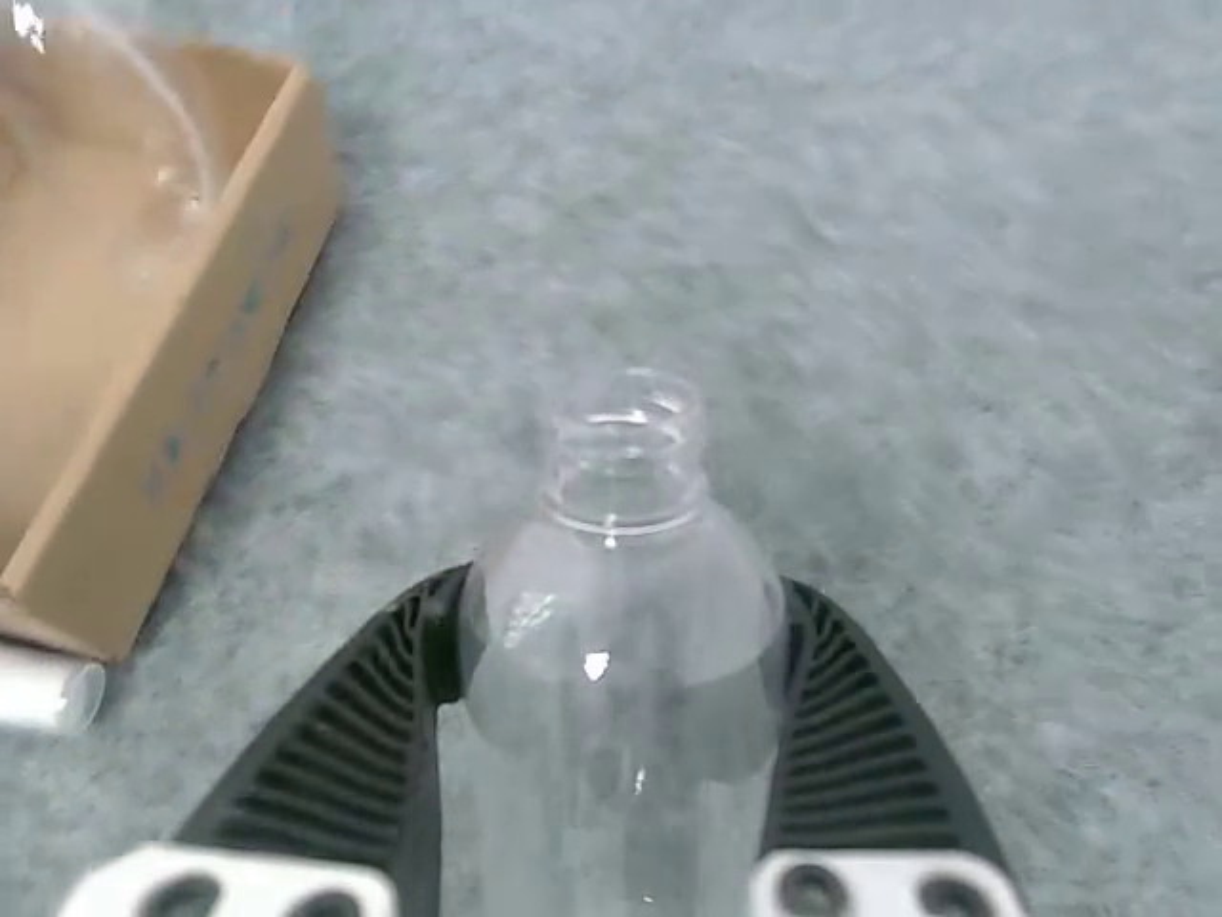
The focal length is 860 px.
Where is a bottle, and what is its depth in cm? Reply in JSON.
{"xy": [621, 644], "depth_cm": 11.5}
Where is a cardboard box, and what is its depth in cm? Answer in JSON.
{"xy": [134, 373], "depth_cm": 18.8}
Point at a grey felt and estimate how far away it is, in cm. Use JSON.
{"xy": [919, 230], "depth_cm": 27.4}
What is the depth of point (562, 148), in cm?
28.1
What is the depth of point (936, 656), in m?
0.226
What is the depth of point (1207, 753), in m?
0.214
